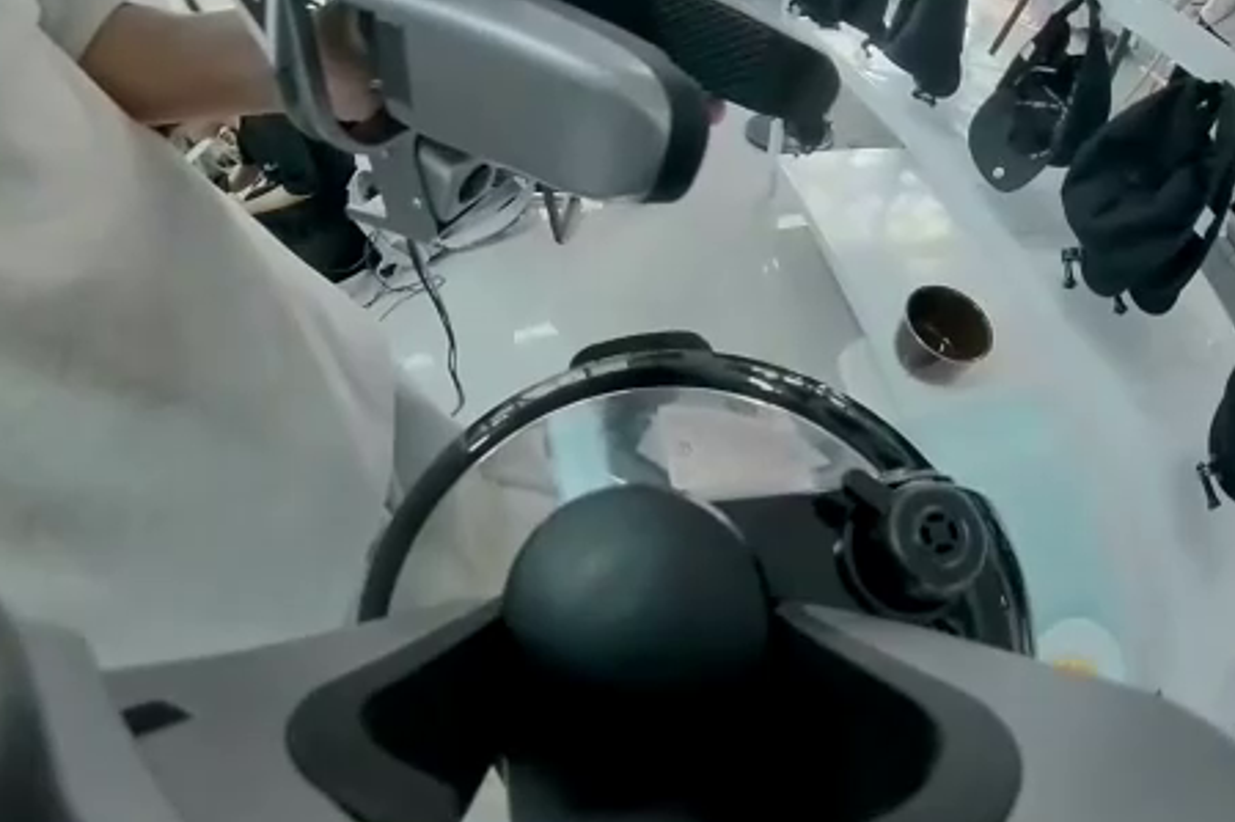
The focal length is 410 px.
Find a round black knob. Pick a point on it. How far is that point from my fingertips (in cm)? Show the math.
Where the fingertips would meet: pixel (626, 602), depth: about 10.7 cm
Round black knob: pixel (620, 551), depth: about 7.8 cm
Ahead = object depth - fingertip depth = 7.8 - 10.7 = -2.9 cm
Right of the fingertips: about 0.1 cm
Down from the fingertips: about -2.5 cm
Total distance = sqrt(ahead^2 + right^2 + down^2) = sqrt((-2.9)^2 + 0.1^2 + (-2.5)^2) = 3.8 cm
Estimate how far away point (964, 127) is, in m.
0.58
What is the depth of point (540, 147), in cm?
6.8
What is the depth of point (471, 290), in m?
1.42
